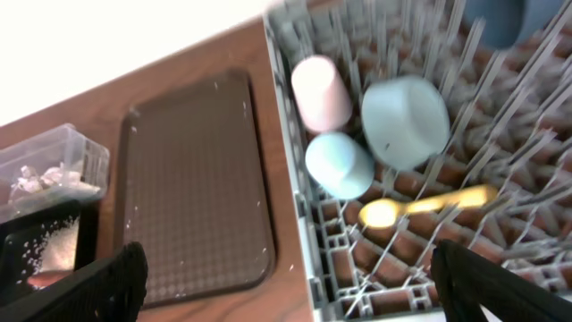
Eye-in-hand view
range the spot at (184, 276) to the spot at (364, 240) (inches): 11.2
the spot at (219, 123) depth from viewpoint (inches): 21.4
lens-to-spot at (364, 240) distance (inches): 15.2
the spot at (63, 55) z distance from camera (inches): 24.4
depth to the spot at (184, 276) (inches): 18.0
